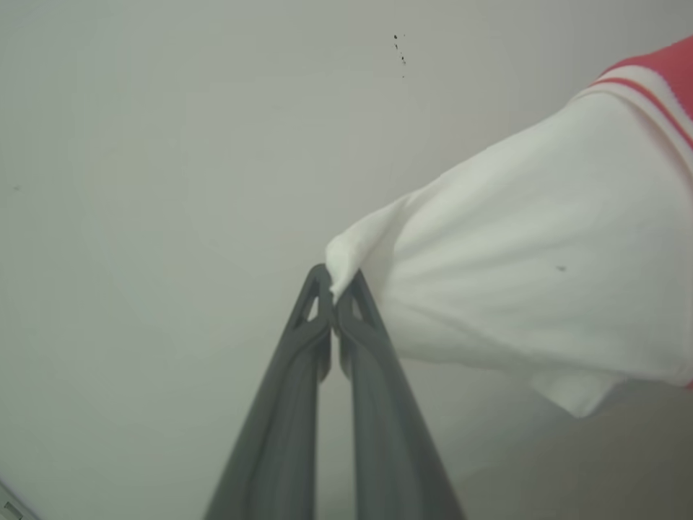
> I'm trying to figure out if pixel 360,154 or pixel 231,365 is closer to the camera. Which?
pixel 360,154
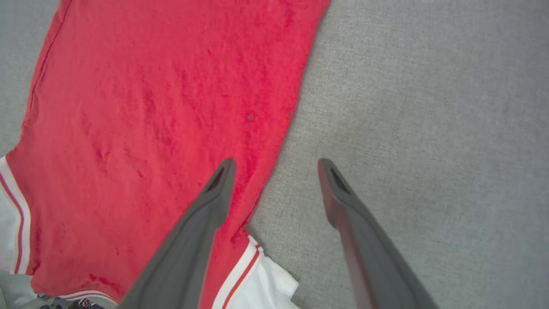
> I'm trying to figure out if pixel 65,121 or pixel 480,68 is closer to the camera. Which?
pixel 480,68
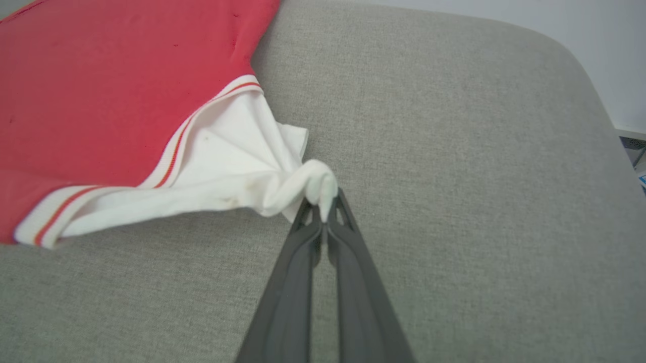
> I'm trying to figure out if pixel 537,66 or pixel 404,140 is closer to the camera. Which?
pixel 404,140
